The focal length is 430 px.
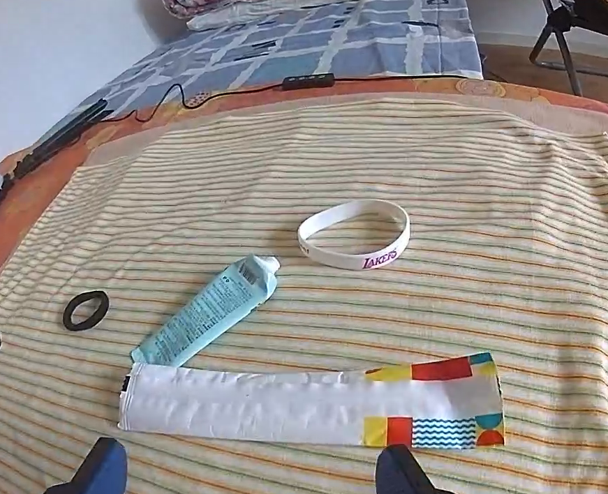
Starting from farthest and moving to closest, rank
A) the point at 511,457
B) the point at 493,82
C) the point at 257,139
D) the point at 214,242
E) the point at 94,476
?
the point at 493,82 > the point at 257,139 > the point at 214,242 > the point at 511,457 > the point at 94,476

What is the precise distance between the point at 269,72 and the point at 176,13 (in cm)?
74.7

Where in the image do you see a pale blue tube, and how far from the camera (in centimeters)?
(203, 319), 24.0 centimeters

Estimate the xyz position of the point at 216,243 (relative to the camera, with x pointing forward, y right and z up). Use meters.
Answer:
(0.301, -0.062, 0.003)

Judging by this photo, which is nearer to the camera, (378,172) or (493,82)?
(378,172)

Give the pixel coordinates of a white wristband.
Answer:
(354, 243)

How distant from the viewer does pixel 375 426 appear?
0.17 meters

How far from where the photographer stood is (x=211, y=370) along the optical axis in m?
0.22

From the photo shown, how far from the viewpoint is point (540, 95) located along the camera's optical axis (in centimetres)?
42.8

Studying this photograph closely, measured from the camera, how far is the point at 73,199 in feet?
1.43

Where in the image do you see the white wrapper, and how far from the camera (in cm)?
(313,404), 18.4 cm

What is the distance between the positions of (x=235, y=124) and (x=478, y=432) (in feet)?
1.20

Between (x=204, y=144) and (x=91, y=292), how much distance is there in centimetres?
20.2

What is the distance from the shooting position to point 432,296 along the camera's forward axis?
22.9 centimetres

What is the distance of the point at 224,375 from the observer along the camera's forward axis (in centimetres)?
21.0

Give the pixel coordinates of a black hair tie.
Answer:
(85, 310)

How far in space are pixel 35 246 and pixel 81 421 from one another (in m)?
0.25

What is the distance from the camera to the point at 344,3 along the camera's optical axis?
1068 mm

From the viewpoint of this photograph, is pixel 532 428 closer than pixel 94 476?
No

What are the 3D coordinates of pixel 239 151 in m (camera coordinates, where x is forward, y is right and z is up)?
(0.391, -0.057, 0.090)

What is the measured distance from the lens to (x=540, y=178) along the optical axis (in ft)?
0.92
